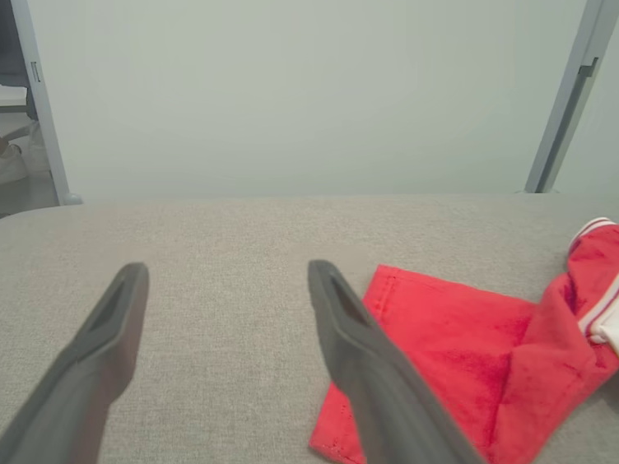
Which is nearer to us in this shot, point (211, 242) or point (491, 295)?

Point (491, 295).

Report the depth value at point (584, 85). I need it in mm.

~843 mm.

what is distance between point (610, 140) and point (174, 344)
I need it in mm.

~975 mm.

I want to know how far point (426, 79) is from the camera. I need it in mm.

~789 mm.

